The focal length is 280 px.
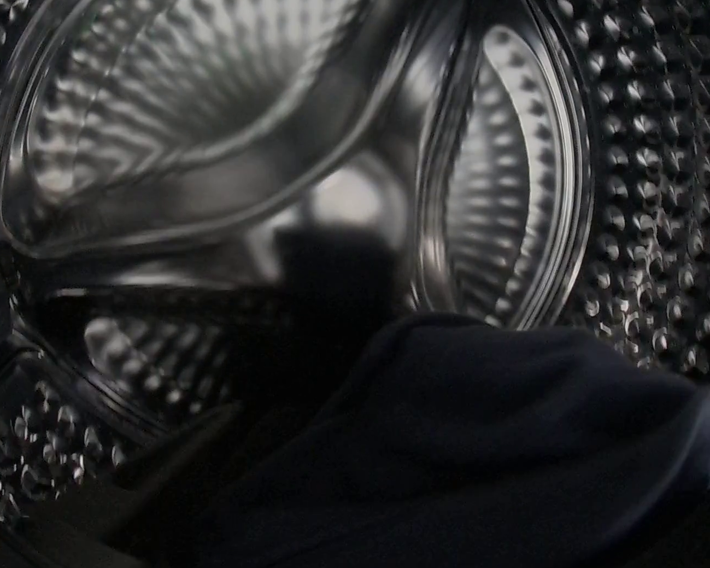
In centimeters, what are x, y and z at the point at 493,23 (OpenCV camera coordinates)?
(11.0, -19.2, 14.9)

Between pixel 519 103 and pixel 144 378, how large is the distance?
39.6cm

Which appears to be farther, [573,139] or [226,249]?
[573,139]

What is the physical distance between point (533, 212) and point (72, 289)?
0.379m

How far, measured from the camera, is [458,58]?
0.462ft

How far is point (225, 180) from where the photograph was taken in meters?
0.127

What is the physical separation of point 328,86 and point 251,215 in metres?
0.077

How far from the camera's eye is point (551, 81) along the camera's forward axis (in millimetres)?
184

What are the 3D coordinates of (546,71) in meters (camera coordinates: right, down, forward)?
(0.172, -0.179, 0.180)

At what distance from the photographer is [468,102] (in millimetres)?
157

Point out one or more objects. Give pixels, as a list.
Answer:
- perforated drum wall [685,115]
- dark cloth [488,455]

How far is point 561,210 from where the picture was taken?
23.7 cm

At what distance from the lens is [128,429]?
0.650 feet

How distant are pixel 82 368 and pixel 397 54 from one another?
32.9 centimetres

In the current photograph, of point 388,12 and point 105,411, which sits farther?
point 105,411

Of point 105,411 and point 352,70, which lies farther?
point 105,411

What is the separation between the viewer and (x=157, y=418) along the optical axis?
0.217 m

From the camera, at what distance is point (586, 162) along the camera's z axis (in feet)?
0.702
